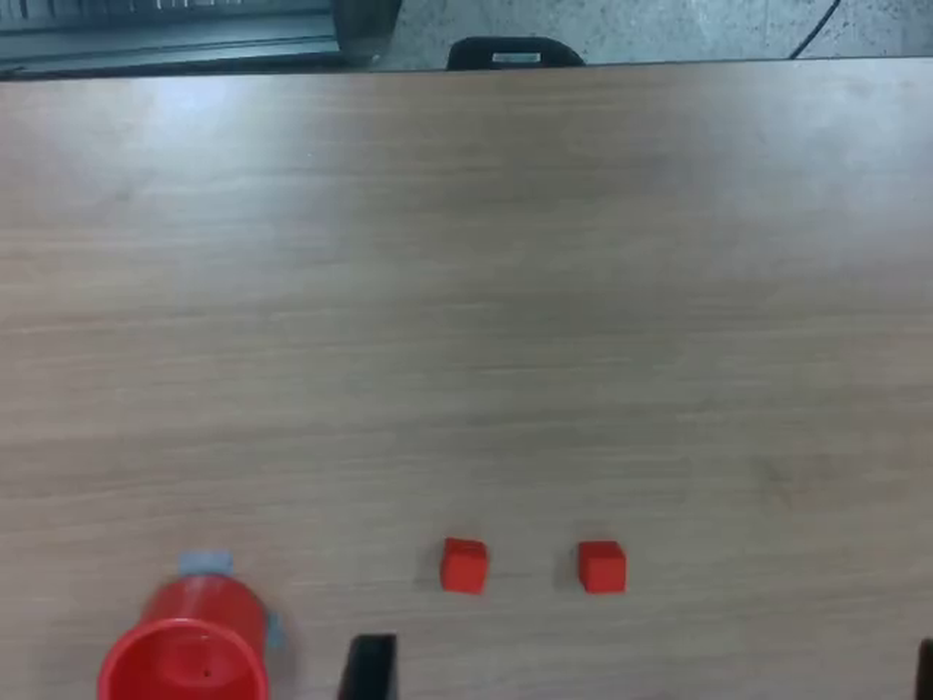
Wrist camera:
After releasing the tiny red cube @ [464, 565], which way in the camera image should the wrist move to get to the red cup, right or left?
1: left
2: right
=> 1
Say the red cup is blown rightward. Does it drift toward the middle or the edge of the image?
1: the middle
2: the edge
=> 1
